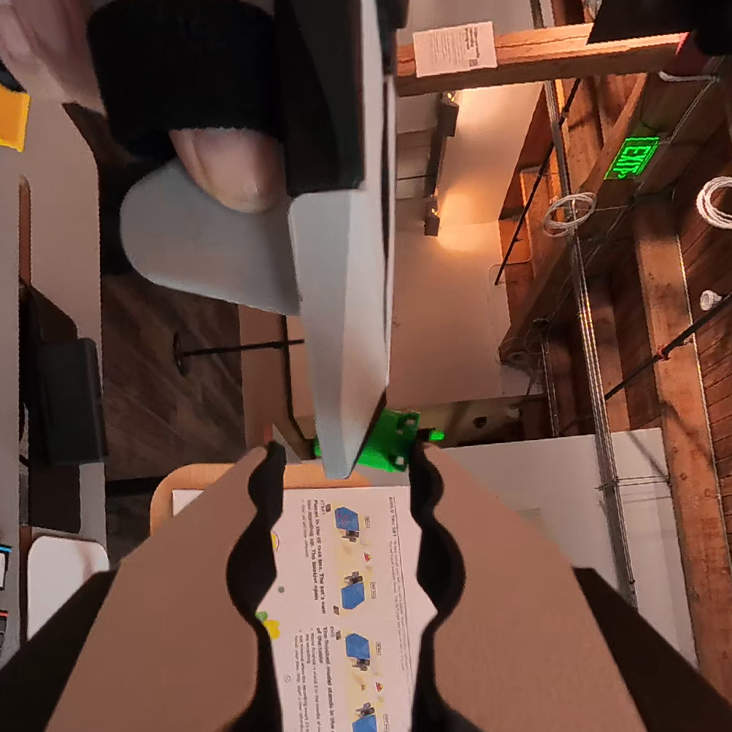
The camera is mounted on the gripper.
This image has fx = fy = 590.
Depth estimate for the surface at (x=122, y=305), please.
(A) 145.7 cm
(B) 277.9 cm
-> B
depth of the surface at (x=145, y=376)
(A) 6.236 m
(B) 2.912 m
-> B
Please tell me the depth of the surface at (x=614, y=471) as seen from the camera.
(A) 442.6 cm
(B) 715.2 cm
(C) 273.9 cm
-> A
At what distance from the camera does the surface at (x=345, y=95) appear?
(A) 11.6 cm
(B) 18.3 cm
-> A
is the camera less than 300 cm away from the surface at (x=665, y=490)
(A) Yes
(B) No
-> B
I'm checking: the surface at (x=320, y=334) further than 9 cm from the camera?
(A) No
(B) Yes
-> B
